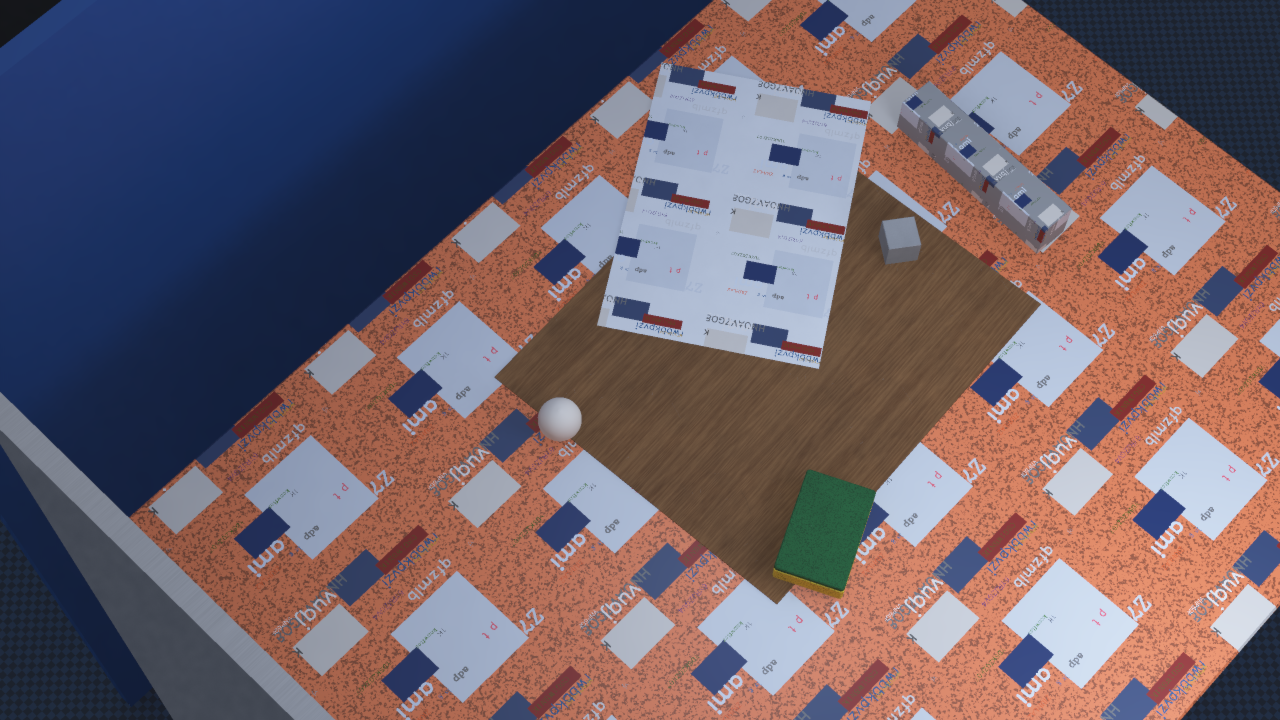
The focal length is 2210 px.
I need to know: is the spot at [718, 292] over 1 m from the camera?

Yes

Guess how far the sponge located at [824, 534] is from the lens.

1.94 m

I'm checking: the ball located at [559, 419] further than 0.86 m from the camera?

Yes

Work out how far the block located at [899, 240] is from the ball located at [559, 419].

0.37 m

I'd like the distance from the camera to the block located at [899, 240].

2.07 m

